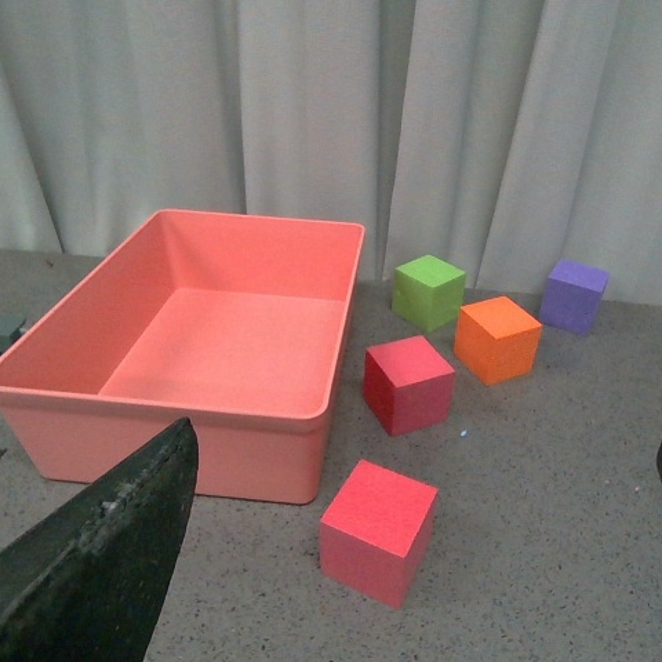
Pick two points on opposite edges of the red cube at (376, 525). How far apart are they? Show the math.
True size ≈ 8.0 cm
Endpoints: (351, 586), (399, 473)
Size in the image = √((399 − 351)² + (586 − 473)²) = 123 px
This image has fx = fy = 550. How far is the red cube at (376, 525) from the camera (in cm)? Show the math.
Distance = focal length × true size / size in the image = 550 × 8.0 / 123 = 35.8 cm
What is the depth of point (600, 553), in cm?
40.2
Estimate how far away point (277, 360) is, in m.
0.57
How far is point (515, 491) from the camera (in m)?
0.45
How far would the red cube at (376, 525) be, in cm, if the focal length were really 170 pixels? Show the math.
Distance = focal length × true size / size in the image = 170 × 8.0 / 123 = 11.1 cm
